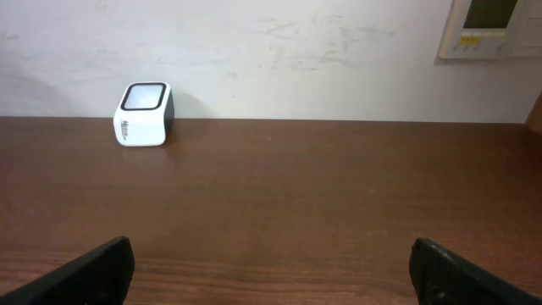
Give the depth of the spot at (489, 212) relative to the camera. Report lengths in metres. Digits only.
0.363
Depth of the spot at (388, 60) minus depth of the spot at (45, 266) (metres)? Digits only.
0.282
Could you estimate how far the spot at (393, 202) is from the camera (metres)? Digits only.
0.377
What distance separates the spot at (309, 53) from the camera (metres)? Digits only.
0.562
